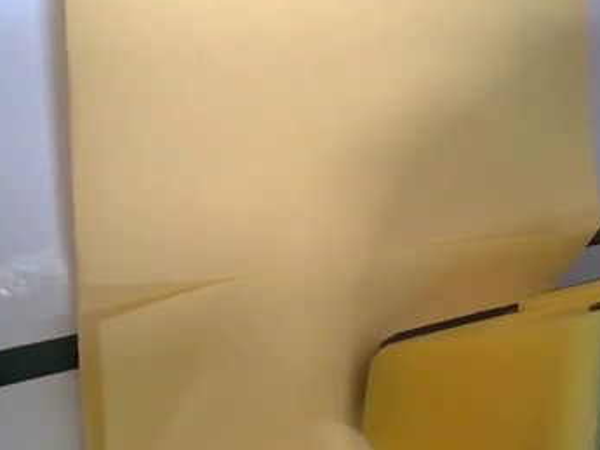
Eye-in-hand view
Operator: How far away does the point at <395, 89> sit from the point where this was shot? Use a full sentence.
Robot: The camera is separated from the point at <395, 89> by 10.7 cm.
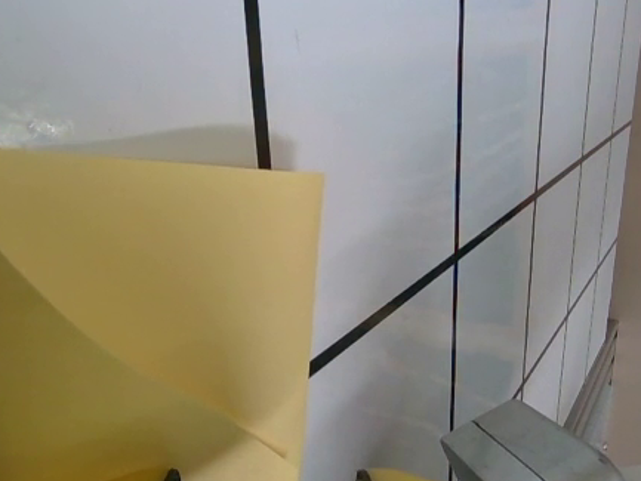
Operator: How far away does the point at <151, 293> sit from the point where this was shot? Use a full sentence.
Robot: The camera is separated from the point at <151, 293> by 8.8 cm.
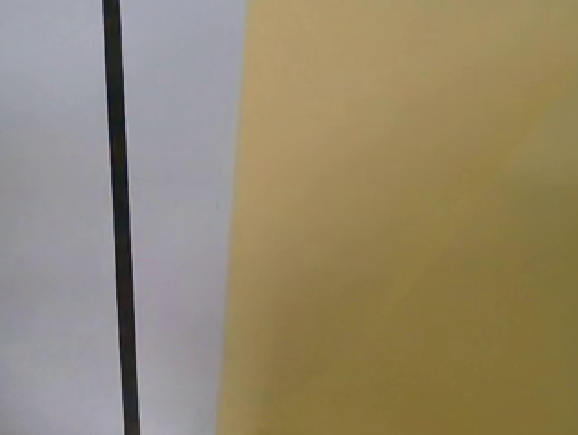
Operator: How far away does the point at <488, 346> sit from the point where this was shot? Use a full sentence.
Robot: The camera is separated from the point at <488, 346> by 6.9 cm.
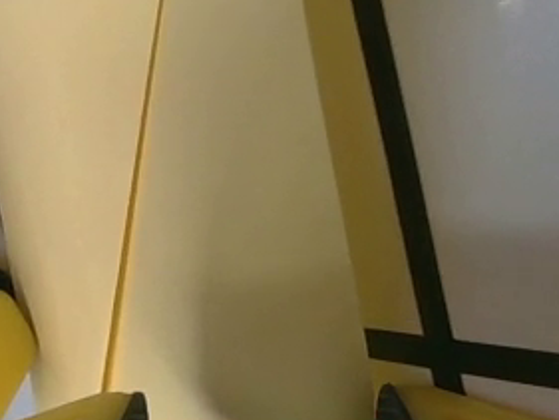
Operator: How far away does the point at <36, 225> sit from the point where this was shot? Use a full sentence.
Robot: The camera is separated from the point at <36, 225> by 14.4 cm.
